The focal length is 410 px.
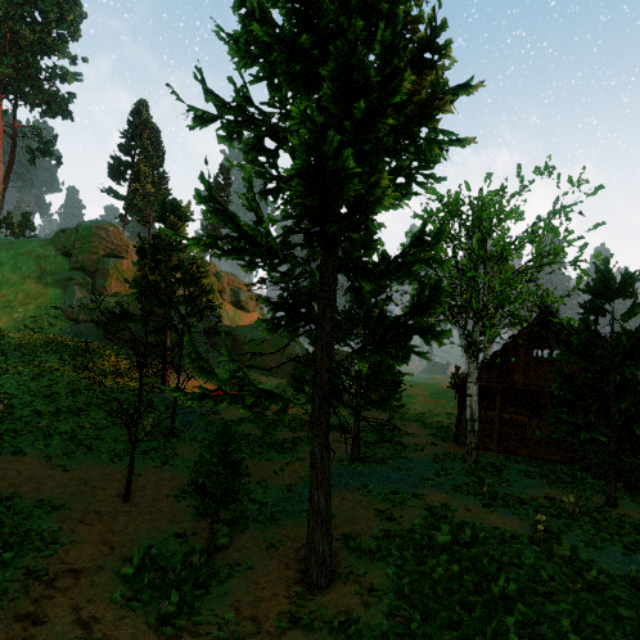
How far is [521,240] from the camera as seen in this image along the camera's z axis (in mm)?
17938

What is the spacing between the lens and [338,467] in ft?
56.5

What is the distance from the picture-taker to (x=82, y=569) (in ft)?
34.2

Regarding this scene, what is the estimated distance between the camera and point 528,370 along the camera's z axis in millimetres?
21722

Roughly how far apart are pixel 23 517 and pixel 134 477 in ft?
13.4

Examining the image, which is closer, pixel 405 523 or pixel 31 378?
pixel 405 523

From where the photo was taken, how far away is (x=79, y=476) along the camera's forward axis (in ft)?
51.0

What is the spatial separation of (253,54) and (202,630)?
1266 centimetres

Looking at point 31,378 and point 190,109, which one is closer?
point 190,109

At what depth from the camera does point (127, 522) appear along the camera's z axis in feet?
42.3

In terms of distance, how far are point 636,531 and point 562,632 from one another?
6263 mm

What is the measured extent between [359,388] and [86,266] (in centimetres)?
2890

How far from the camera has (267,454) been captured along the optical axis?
18.5 m

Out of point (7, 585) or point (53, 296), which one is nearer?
point (7, 585)

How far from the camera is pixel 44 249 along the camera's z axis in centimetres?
3783

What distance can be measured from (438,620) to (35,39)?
71.0m

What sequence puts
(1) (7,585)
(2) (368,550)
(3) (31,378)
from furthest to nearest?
(3) (31,378) > (2) (368,550) > (1) (7,585)

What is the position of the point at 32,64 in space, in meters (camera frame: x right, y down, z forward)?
(-35.58, -31.68, 54.54)

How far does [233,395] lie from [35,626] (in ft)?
19.7

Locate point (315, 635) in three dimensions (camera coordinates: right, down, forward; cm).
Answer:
(-8, 684, 871)

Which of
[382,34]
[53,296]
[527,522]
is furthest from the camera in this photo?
[53,296]

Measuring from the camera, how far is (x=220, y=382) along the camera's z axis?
30.4 ft

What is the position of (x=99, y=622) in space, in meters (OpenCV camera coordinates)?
(-4.63, 6.40, 8.76)
